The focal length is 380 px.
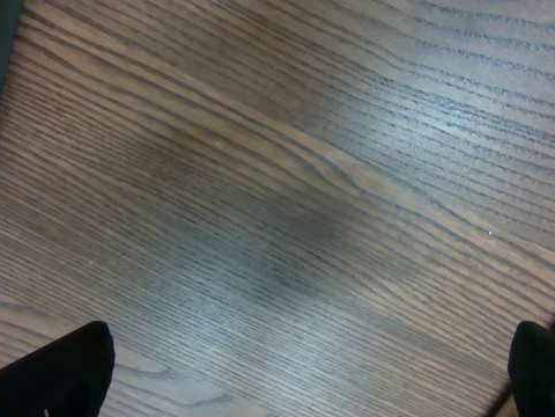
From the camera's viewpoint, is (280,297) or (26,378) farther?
(280,297)

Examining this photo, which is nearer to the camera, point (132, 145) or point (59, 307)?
point (132, 145)

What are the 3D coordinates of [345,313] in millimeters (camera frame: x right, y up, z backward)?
(39, -60, -213)

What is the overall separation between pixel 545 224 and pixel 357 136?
0.365 feet

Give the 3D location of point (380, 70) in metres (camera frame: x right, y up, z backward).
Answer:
(0.051, 0.068, -0.181)

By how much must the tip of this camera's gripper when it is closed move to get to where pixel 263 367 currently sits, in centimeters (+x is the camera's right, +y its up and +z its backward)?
(-1.5, -6.2, -13.2)

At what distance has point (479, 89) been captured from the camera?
178 mm

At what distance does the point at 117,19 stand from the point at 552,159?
229 millimetres

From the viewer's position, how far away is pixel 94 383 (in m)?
0.09

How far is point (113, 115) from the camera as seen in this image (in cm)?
20.0

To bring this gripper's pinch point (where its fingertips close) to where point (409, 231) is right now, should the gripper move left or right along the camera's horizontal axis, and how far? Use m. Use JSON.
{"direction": "right", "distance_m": 0.065}

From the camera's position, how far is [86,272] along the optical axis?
0.735ft

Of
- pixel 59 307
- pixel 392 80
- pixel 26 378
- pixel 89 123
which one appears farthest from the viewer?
pixel 59 307

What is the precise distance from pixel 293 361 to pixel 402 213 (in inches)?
4.31

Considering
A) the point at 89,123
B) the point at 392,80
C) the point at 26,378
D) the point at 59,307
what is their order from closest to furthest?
1. the point at 26,378
2. the point at 392,80
3. the point at 89,123
4. the point at 59,307

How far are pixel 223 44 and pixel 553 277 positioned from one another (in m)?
0.21

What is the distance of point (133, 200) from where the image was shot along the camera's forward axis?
8.27 inches

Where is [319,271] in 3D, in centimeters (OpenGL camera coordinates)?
(2.4, -3.5, -20.8)

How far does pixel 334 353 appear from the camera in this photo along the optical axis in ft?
0.72

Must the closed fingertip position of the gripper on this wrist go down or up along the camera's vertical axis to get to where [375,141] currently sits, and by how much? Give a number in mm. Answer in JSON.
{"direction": "up", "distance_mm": 68}

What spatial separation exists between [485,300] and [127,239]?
203 mm

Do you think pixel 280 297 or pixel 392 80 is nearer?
pixel 392 80

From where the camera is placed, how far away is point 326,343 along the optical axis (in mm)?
219

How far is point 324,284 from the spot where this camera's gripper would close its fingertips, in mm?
117

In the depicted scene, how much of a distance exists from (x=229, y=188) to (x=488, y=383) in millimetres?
191

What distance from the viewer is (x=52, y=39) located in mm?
195

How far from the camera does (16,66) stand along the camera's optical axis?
20.0 cm
